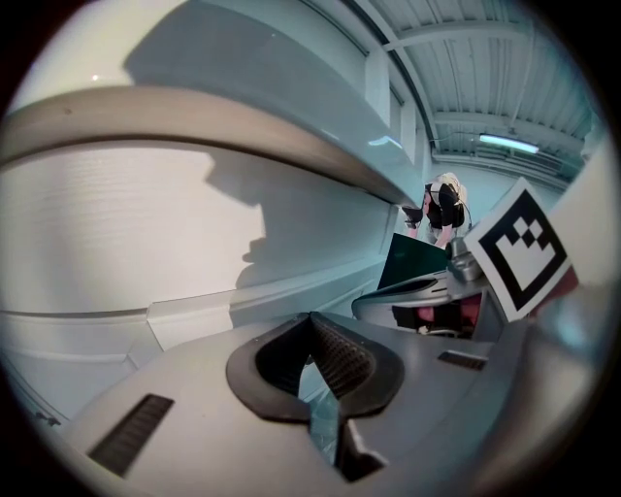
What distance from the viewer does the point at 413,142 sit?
1.417 m

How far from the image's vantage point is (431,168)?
2.507m

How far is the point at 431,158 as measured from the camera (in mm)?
2406
